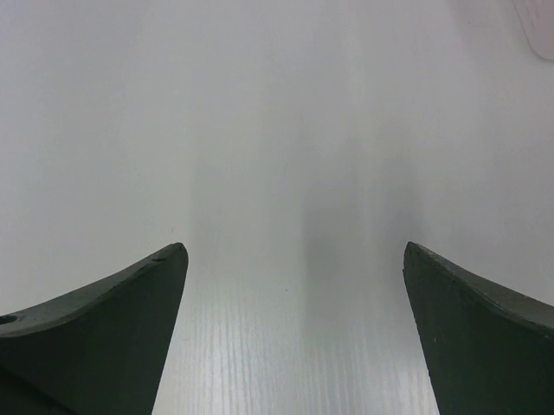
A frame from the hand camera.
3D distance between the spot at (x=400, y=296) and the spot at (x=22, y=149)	309 mm.
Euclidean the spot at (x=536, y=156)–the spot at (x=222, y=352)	232 mm.
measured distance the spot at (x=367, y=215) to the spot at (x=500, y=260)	83 mm.
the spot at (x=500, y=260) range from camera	213 mm.
